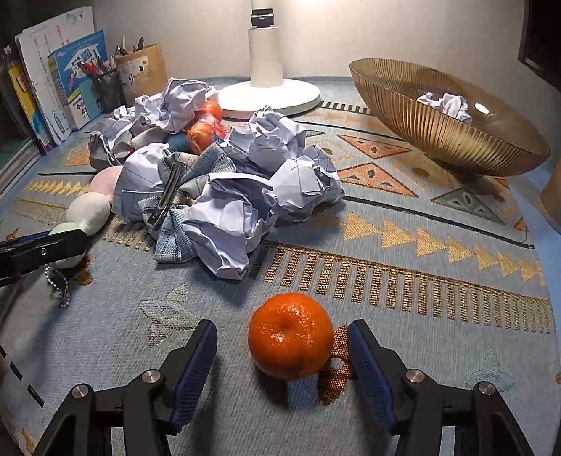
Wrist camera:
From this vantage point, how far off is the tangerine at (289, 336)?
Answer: Approx. 3.8 inches.
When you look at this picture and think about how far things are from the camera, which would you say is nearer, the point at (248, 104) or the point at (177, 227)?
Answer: The point at (177, 227).
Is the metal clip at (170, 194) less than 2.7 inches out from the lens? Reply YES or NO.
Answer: NO.
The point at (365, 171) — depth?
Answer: Approx. 9.0 inches.
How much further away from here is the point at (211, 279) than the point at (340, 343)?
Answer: Approx. 1.2 inches.
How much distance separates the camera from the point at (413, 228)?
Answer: Approx. 7.1 inches.
